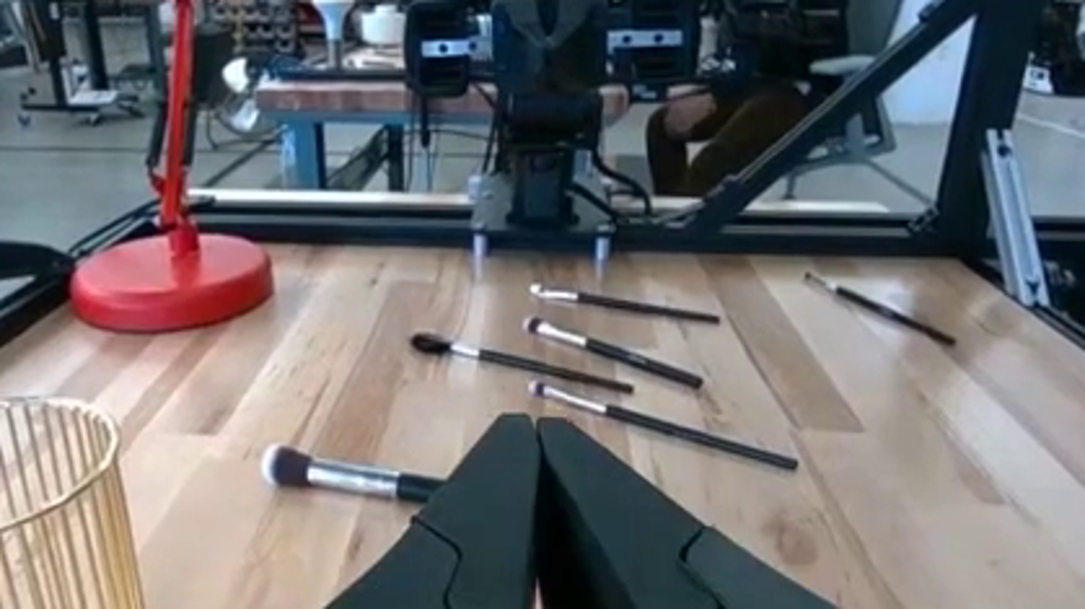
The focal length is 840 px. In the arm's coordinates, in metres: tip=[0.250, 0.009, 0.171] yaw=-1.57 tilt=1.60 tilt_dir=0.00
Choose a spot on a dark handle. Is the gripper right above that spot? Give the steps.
Dark handle: at (622, 413)
Going straight down, the gripper lands: below the picture
Error right in the picture ≈ 0.074 m
Error up in the picture ≈ 0.335 m
Picture right, in the arm's axes = (cos(yaw), sin(yaw)) = (cos(-1.57), sin(-1.57)) = (0.001, -1.000)
Picture up, in the arm's axes = (-sin(yaw), cos(yaw)) = (1.000, 0.001)
Move = error right × picture right + error up × picture up = 0.074 × (0.001, -1.000) + 0.335 × (1.000, 0.001) = (0.335, -0.074) m
New position = tip + move = (0.250, 0.009) + (0.335, -0.074) = (0.585, -0.065) m
Length of the move = √(0.335² + (-0.074)²) = 0.343 m
Lined up (within 0.02 m)? 0.343 ≥ 0.02, so no
